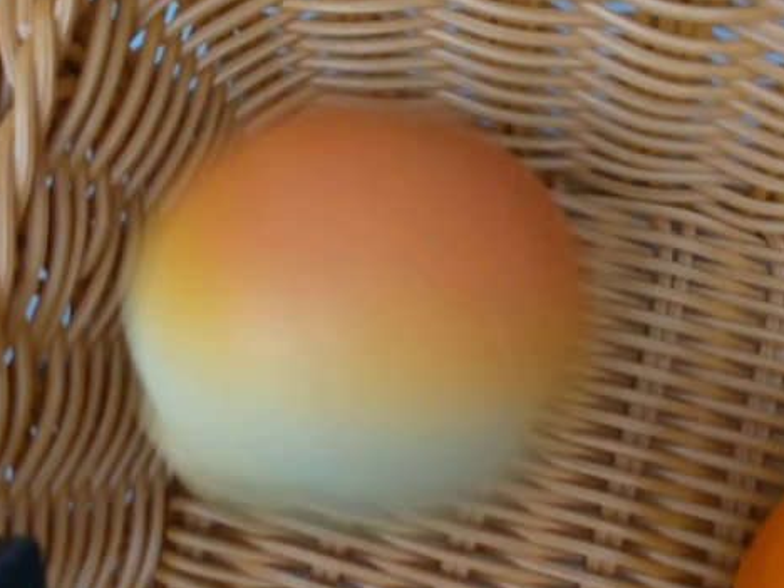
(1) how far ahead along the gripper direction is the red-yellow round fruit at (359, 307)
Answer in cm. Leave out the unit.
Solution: 3.9
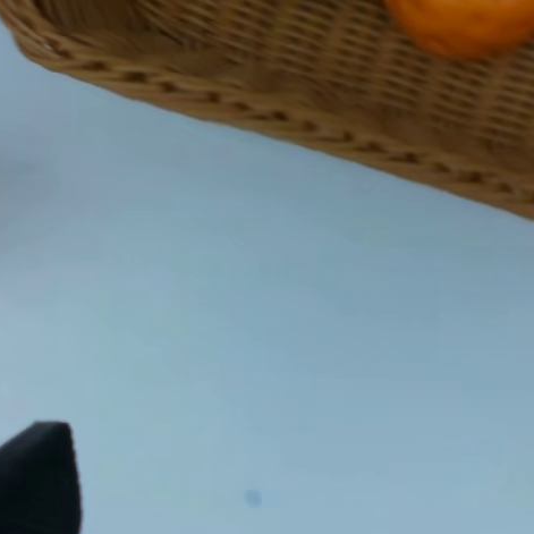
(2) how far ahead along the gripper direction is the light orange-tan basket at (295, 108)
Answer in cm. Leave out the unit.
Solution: 15.7
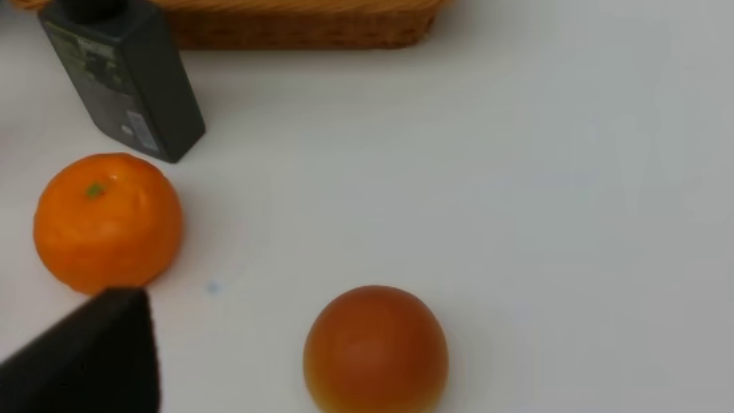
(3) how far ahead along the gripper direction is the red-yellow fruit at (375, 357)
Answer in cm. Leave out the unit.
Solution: 18.2
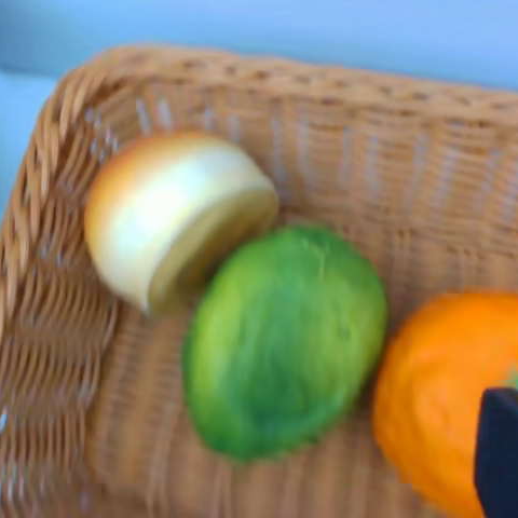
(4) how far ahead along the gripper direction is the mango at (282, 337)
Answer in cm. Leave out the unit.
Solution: 8.4
